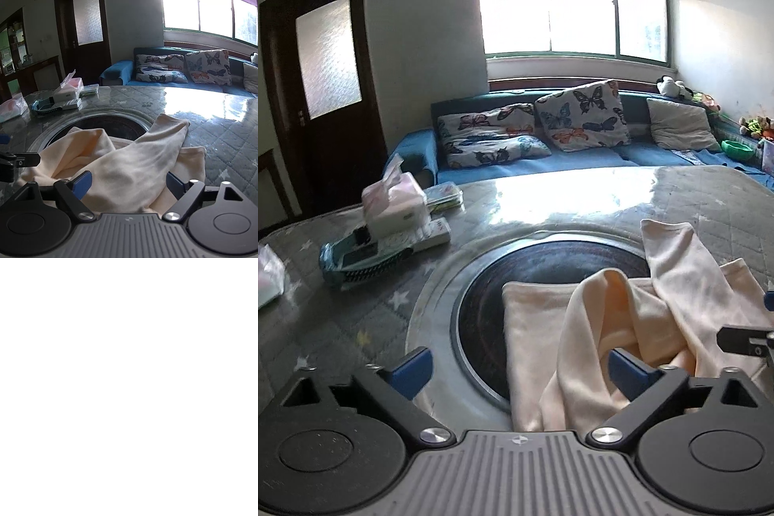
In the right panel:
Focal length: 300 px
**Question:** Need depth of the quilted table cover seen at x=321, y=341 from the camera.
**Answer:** The distance from the camera to the quilted table cover seen at x=321, y=341 is 24.9 cm.

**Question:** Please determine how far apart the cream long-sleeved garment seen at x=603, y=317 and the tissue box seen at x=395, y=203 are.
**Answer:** The cream long-sleeved garment seen at x=603, y=317 and the tissue box seen at x=395, y=203 sit about 29.6 cm from each other.

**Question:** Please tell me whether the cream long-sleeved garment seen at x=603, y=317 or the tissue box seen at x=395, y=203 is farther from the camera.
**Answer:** Of the cream long-sleeved garment seen at x=603, y=317 and the tissue box seen at x=395, y=203, the camera is farther from the tissue box.

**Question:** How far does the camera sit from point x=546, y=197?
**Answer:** Point x=546, y=197 lies at roughly 46.4 cm from the camera.

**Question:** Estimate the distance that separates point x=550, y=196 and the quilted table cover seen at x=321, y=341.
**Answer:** The actual distance between point x=550, y=196 and the quilted table cover seen at x=321, y=341 is close to 38.5 cm.

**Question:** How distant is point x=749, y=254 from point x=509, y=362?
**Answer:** Point x=749, y=254 lies at a distance from point x=509, y=362 of about 35.3 cm.

